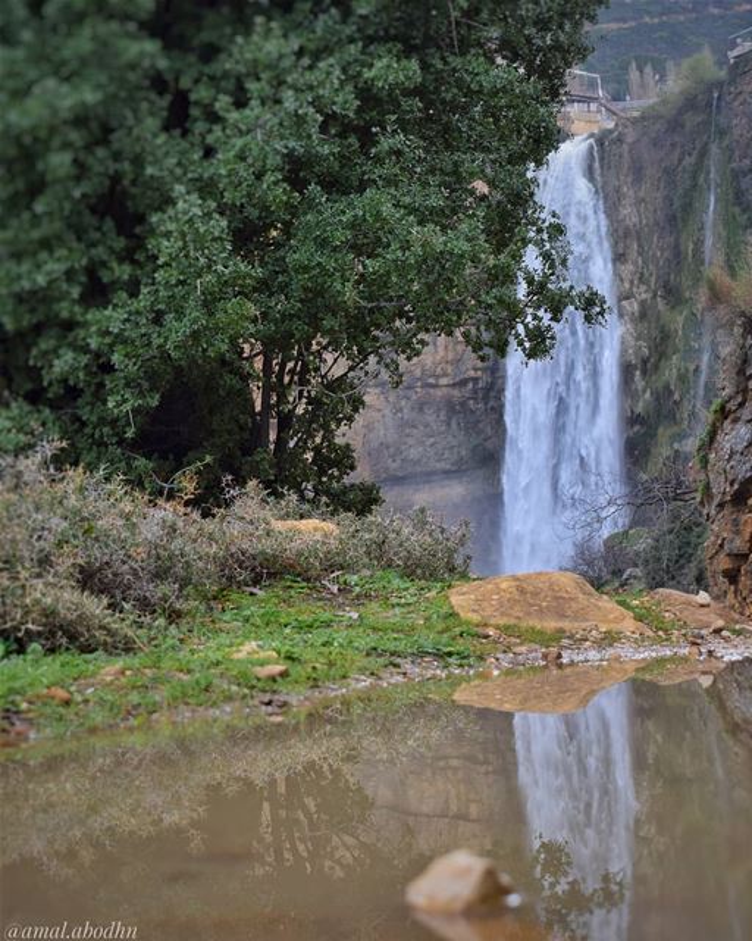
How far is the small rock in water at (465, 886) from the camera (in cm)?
391.0
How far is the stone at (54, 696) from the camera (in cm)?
680.5
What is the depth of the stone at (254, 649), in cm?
814.1
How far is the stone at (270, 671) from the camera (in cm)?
768.4
